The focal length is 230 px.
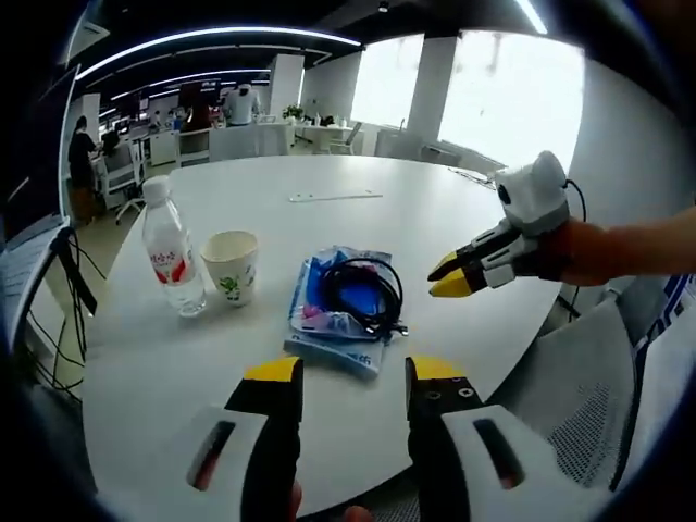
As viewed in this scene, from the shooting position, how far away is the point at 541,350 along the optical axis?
264mm

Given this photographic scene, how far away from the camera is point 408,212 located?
62.4 centimetres

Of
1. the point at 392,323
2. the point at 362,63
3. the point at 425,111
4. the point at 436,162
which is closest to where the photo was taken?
the point at 392,323

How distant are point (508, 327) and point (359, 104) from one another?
5.003m

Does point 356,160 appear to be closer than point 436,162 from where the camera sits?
Yes

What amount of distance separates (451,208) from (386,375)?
66.6 cm

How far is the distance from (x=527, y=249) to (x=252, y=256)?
0.981ft

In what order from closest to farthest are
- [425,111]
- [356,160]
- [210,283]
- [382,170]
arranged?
[210,283] → [382,170] → [356,160] → [425,111]

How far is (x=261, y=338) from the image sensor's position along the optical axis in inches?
9.53

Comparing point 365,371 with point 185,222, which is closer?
point 365,371

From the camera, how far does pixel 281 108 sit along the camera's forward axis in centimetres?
505.3

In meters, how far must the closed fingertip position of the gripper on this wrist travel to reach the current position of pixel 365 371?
0.112

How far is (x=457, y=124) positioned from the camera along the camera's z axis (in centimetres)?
243.4

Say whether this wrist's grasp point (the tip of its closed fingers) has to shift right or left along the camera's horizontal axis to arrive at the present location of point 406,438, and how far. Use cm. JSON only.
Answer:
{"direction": "right", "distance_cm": 5.2}

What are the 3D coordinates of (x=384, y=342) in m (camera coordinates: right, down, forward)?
(0.034, 0.096, 0.257)

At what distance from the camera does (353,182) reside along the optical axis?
2.544 ft

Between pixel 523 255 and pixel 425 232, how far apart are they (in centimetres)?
35.9

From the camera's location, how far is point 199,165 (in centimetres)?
81.9

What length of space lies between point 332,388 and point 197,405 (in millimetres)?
146

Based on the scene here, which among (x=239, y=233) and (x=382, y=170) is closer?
(x=239, y=233)

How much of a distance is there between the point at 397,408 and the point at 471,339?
154mm

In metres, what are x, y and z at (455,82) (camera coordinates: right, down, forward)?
(1.350, -2.405, 2.187)

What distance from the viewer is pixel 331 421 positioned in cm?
17.9

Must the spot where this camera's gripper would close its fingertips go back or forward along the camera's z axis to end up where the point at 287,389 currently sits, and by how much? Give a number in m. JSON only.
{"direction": "back", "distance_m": 0.045}

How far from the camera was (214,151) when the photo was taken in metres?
0.916

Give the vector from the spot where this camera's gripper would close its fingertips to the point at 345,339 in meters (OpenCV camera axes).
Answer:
(-0.009, 0.041, 0.128)

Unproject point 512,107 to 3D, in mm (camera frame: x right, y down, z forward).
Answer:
(1796, -1744, 1708)
